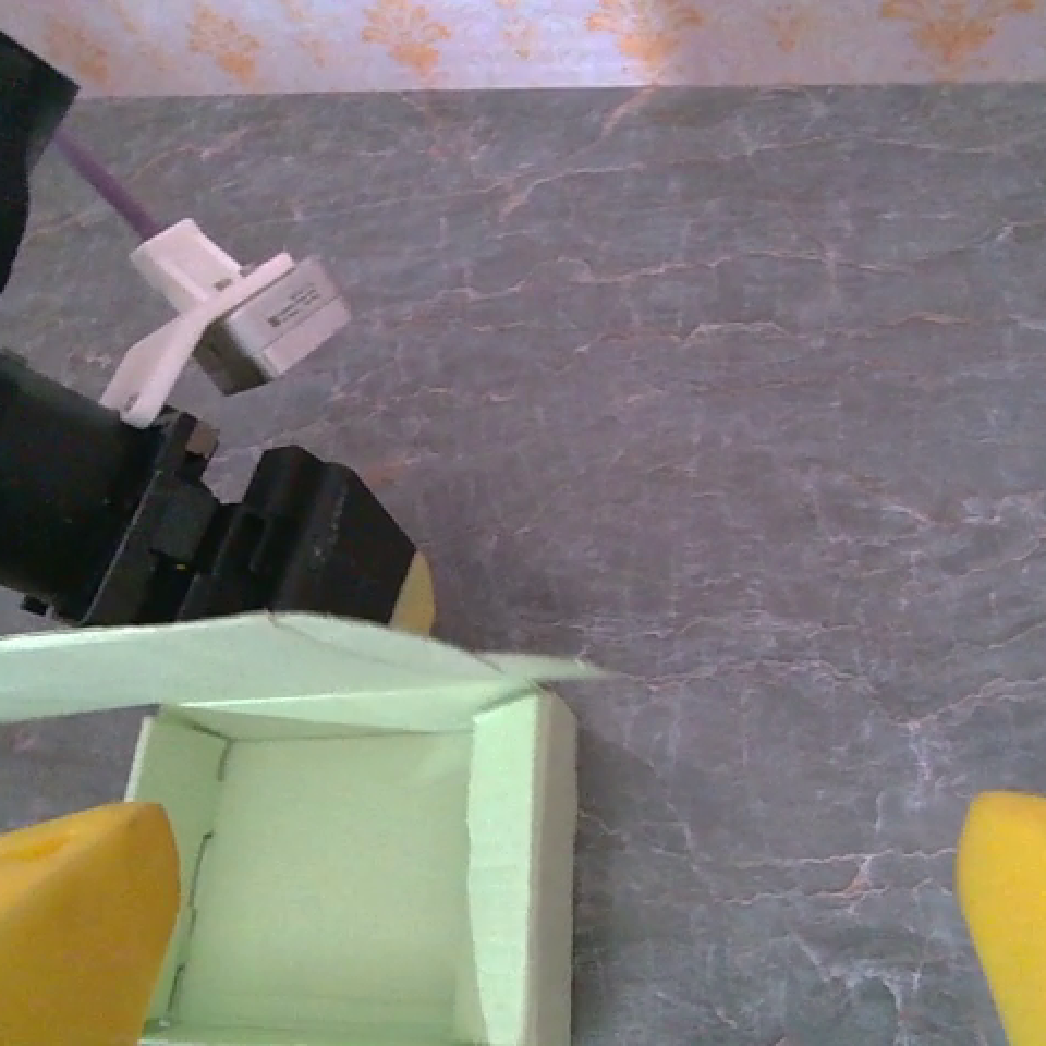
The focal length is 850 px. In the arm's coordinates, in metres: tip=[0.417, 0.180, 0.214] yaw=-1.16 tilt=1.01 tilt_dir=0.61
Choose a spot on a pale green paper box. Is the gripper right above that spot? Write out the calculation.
Pale green paper box: pixel (365, 783)
Going straight down, the gripper lands at: (756, 945)
Error right in the image ≈ -0.134 m
Error up in the image ≈ 0.056 m
Image right, in the arm's axes = (cos(yaw), sin(yaw)) = (cos(-1.16), sin(-1.16)) = (0.399, -0.917)
Image up, in the arm's axes = (-sin(yaw), cos(yaw)) = (0.917, 0.399)
Move = error right · image right + error up · image up = -0.134 · (0.399, -0.917) + 0.056 · (0.917, 0.399) = (-0.002, 0.145) m
New position = tip + move = (0.417, 0.180) + (-0.002, 0.145) = (0.415, 0.325) m
Distance to move = √((-0.002)² + 0.145²) = 0.145 m
Lined up (within 0.02 m)? 0.145 ≥ 0.02, so no
